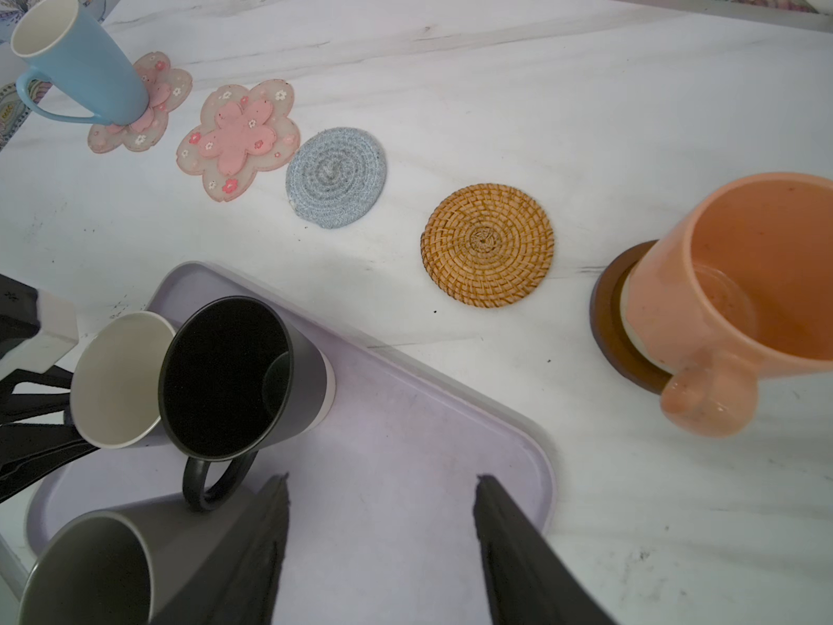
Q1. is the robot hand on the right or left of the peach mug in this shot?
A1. Left

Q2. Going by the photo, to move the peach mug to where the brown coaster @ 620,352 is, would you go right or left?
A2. Left

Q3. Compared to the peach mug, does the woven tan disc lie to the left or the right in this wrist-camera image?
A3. Left

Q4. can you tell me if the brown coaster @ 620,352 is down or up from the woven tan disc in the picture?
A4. Down

